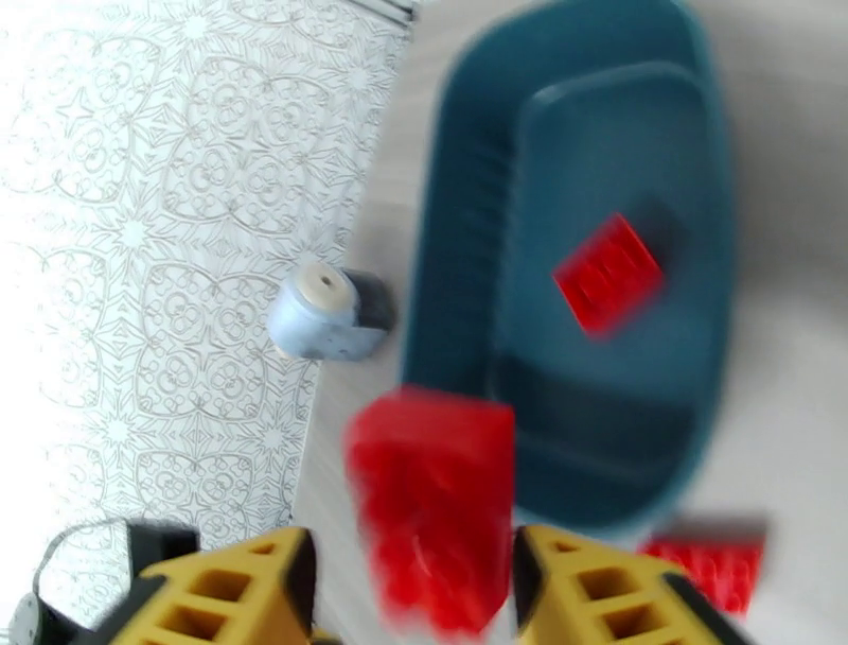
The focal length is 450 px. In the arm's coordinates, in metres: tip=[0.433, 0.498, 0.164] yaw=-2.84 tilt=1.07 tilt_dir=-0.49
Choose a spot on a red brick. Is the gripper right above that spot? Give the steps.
Red brick: at (435, 508)
Going straight down, the gripper lands at: (431, 549)
Offset right in the picture: about 0.002 m
Offset up in the picture: about 0.010 m
Picture right, in the arm's axes = (cos(yaw), sin(yaw)) = (cos(-2.84), sin(-2.84)) = (-0.955, -0.297)
Picture up, in the arm's axes = (-sin(yaw), cos(yaw)) = (0.297, -0.955)
Move = offset right * picture right + offset up * picture up = 0.002 * (-0.955, -0.297) + 0.010 * (0.297, -0.955) = (0.001, -0.010) m
Target = tip + move = (0.433, 0.498) + (0.001, -0.010) = (0.434, 0.488) m
Distance to move = sqrt(0.001^2 + (-0.010)^2) = 0.010 m
Lined up (within 0.02 m)? 0.010 < 0.02, so yes
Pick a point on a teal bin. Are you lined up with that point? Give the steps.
Teal bin: at (593, 159)
Going straight down, the gripper lands at: (431, 549)
Offset right in the picture: about -0.022 m (measured parallel to the ground, though from here the point appears right of the landing spot)
Offset up in the picture: about 0.164 m
Picture right, in the arm's axes = (cos(yaw), sin(yaw)) = (cos(-2.84), sin(-2.84)) = (-0.955, -0.297)
Picture up, in the arm's axes = (-sin(yaw), cos(yaw)) = (0.297, -0.955)
Move = offset right * picture right + offset up * picture up = -0.022 * (-0.955, -0.297) + 0.164 * (0.297, -0.955) = (0.070, -0.150) m
Target = tip + move = (0.433, 0.498) + (0.070, -0.150) = (0.503, 0.348) m
Distance to move = sqrt(0.070^2 + (-0.150)^2) = 0.166 m
Lined up (within 0.02 m)? 0.166 >= 0.02, so no
